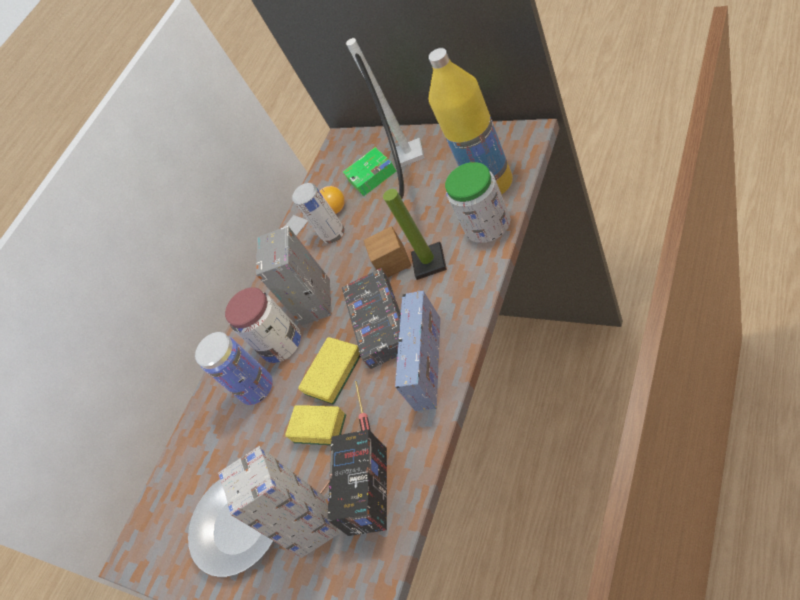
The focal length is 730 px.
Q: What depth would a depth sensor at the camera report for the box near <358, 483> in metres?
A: approximately 1.07 m
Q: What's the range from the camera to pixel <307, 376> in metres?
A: approximately 1.29 m
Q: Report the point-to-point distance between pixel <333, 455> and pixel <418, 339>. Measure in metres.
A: approximately 0.22 m
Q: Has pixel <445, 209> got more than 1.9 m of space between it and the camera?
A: no
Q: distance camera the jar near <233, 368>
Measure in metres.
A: approximately 1.24 m
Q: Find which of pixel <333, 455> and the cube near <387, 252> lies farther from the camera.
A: the cube near <387, 252>
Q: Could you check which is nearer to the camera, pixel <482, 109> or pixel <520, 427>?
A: pixel <482, 109>
